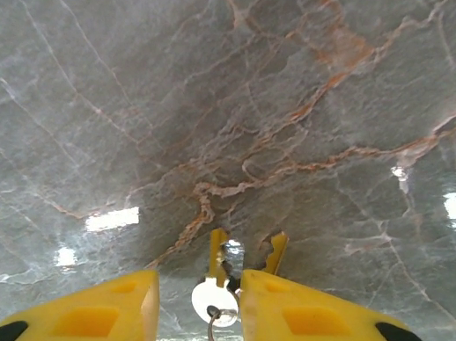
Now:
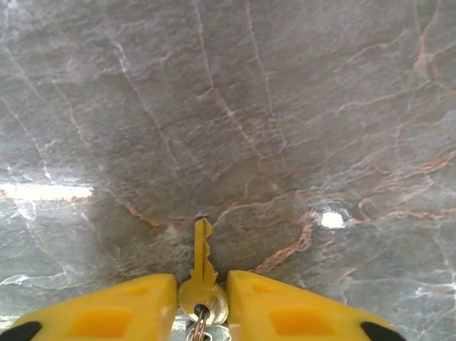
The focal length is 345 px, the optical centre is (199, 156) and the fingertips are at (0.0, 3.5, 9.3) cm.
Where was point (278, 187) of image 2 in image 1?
[162, 166]
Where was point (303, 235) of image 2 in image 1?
[203, 206]
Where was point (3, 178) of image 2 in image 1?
out of view
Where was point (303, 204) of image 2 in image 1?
[190, 177]
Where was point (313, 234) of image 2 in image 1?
[212, 204]
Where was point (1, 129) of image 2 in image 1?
out of view
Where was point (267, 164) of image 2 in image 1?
[144, 147]
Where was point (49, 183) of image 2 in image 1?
out of view
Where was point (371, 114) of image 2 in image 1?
[214, 80]
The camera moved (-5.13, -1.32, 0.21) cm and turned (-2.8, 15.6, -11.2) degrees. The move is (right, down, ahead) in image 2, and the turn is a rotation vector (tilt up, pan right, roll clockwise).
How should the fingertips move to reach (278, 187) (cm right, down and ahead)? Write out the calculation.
Same point in image 1: (162, 166)
Lens distortion: small
Without the rotation = (162, 166) rotated by (2.8, -15.6, 11.2) degrees = (62, 132)
Parallax in x = 62 - 278 = -216 px
Pixels from centre = 62 - 199 = -137 px
Depth = (focal length * move right - pixels from centre * move ahead) / parallax = (345 * (-5.13) - (-137) * 0.21) / (-216) = (-1769.85 - (-28.77)) / (-216) = -1741.08 / (-216) = 8.1 cm
Right of the camera = (x - centre x) * depth / focal length = (278 - 199) * 8.1 / 345 = 1.9 cm
Down from the camera = (y - centre y) * depth / focal length = (187 - 156) * 8.1 / 345 = 0.7 cm
Offset = (right, down, depth) - fingertips = (1.9, 0.7, 8.1) - (0.0, 3.5, 9.3) = (1.9, -2.8, -1.2) cm
Between the fingers? no
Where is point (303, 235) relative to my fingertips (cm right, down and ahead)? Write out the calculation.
Same point in image 1: (203, 206)
Lens distortion: small
Without the rotation = (203, 206) rotated by (2.8, -15.6, 11.2) degrees = (99, 181)
Parallax in x = 99 - 303 = -204 px
Pixels from centre = 99 - 199 = -100 px
Depth = (focal length * move right - pixels from centre * move ahead) / parallax = (345 * (-5.13) - (-100) * 0.21) / (-204) = (-1769.85 - (-21)) / (-204) = -1748.85 / (-204) = 8.6 cm
Right of the camera = (x - centre x) * depth / focal length = (303 - 199) * 8.6 / 345 = 2.6 cm
Down from the camera = (y - centre y) * depth / focal length = (235 - 156) * 8.6 / 345 = 2.0 cm
Offset = (right, down, depth) - fingertips = (2.6, 2.0, 8.6) - (0.0, 3.5, 9.3) = (2.6, -1.5, -0.7) cm
Between the fingers? maybe
